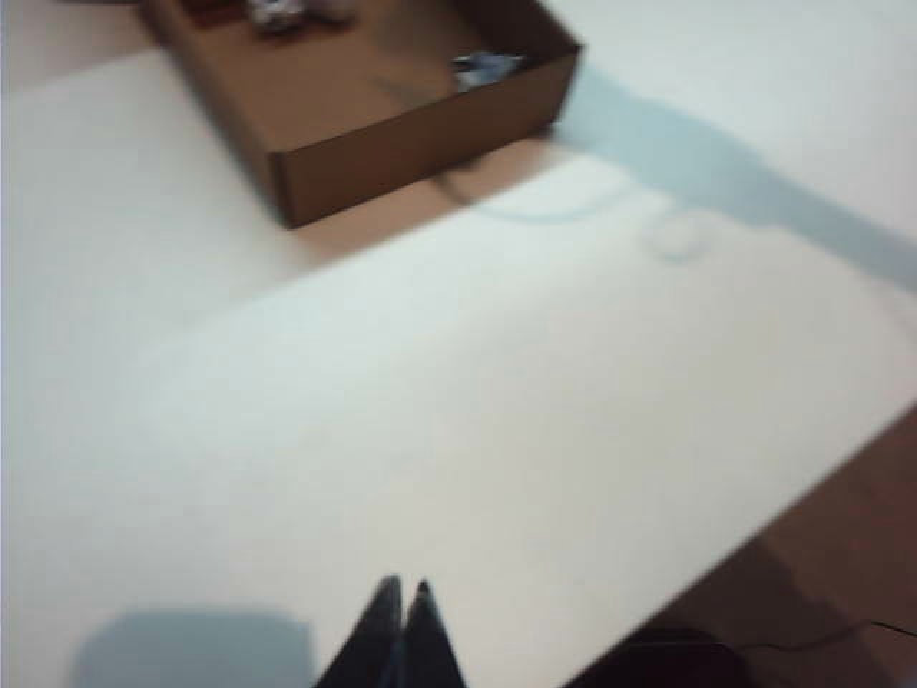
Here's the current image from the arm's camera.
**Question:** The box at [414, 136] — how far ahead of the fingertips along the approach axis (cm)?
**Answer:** approximately 32.2cm

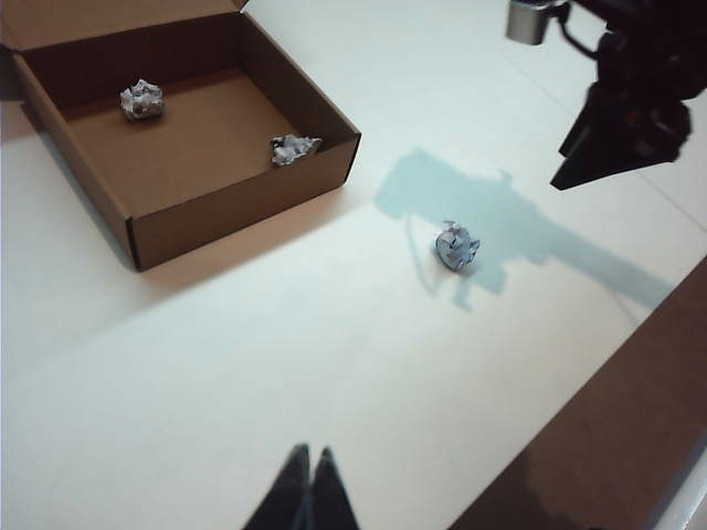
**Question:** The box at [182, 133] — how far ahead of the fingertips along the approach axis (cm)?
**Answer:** approximately 40.5cm

